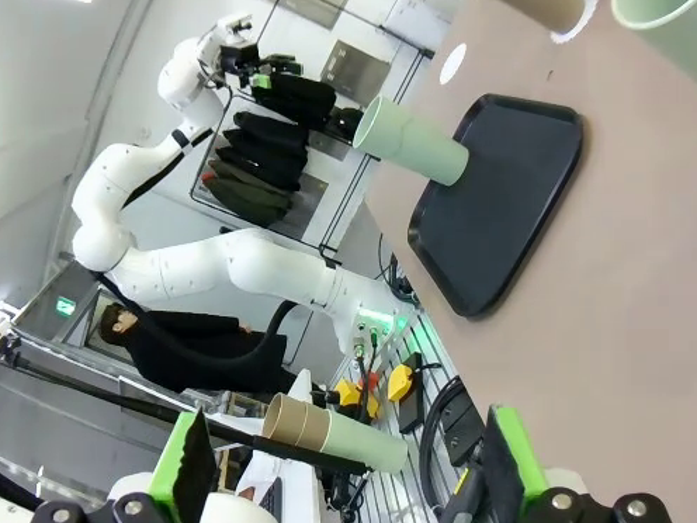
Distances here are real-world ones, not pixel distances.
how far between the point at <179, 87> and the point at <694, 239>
0.96 metres
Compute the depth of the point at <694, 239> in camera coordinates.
0.31 metres
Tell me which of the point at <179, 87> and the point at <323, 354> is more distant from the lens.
the point at <323, 354>
